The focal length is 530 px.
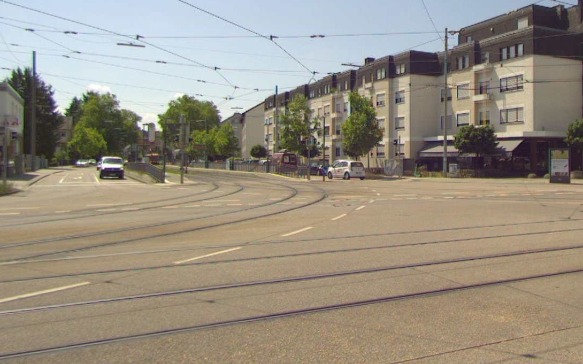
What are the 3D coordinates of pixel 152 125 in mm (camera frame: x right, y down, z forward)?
(-11315, -4570, 46202)

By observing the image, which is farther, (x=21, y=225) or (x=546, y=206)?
(x=546, y=206)

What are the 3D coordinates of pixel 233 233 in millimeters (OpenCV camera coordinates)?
(-1119, 975, 10992)

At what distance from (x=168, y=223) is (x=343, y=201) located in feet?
22.6

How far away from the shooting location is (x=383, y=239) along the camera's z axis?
9831 mm

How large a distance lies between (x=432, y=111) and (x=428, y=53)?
5941mm

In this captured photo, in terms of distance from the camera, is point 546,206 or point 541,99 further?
point 541,99

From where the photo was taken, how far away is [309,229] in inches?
446

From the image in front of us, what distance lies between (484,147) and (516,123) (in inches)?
166

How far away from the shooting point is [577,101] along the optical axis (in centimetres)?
4374

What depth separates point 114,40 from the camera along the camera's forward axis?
34.4 m

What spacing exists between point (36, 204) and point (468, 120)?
3956 cm

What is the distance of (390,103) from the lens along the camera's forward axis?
56.6 metres

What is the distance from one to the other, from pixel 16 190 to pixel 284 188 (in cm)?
1405

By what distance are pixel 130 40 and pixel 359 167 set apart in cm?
1808

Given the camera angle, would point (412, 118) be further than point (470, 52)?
Yes

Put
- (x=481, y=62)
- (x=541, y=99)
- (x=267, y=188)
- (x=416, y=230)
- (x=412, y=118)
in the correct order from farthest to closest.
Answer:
(x=412, y=118), (x=481, y=62), (x=541, y=99), (x=267, y=188), (x=416, y=230)

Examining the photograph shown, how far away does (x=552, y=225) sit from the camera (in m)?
11.0

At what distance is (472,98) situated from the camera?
47.8 metres

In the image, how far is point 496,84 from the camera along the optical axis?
45507mm

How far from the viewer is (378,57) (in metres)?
58.2

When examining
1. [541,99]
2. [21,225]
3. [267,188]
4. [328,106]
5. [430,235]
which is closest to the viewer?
[430,235]

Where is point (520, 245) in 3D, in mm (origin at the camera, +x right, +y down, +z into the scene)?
(3930, 1062, 8659)
